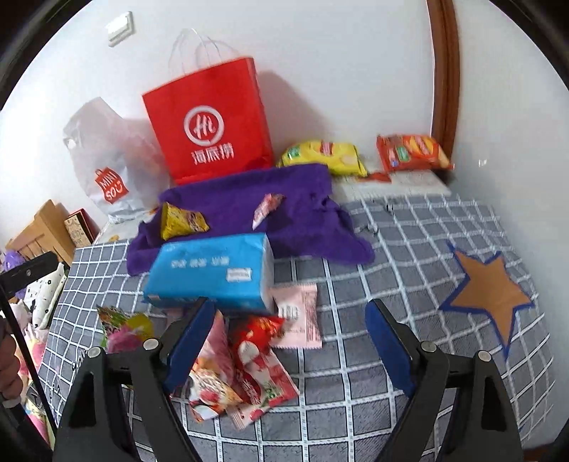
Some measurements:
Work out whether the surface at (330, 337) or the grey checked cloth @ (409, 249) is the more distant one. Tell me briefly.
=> It would be the grey checked cloth @ (409, 249).
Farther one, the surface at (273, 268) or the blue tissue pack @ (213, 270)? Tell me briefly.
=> The surface at (273, 268) is the more distant one.
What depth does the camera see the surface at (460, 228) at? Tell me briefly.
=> The camera is 29.2 centimeters from the surface at (460, 228).
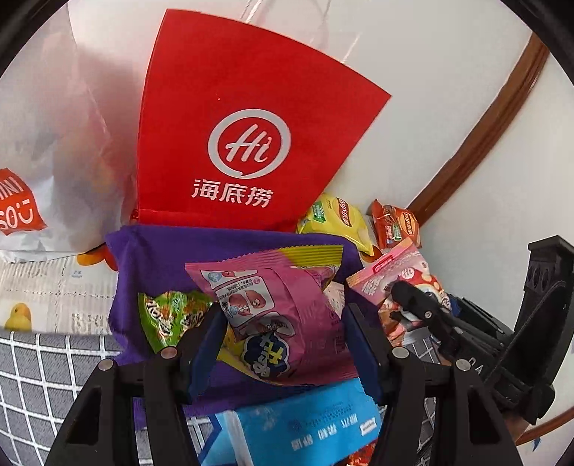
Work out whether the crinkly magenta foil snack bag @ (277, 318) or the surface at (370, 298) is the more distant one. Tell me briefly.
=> It would be the surface at (370, 298).
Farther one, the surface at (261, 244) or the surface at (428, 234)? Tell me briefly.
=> The surface at (428, 234) is the more distant one.
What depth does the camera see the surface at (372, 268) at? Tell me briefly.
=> The camera is 20.0 centimeters from the surface at (372, 268).
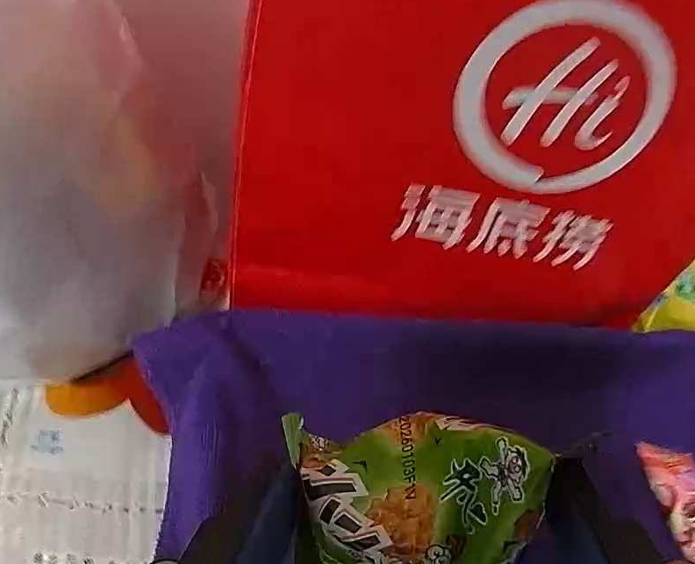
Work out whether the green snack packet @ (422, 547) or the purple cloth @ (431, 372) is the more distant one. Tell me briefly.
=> It would be the purple cloth.
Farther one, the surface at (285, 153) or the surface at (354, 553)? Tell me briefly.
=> The surface at (285, 153) is the more distant one.
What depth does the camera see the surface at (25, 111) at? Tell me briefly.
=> The camera is 12.8 centimeters from the surface at (25, 111).
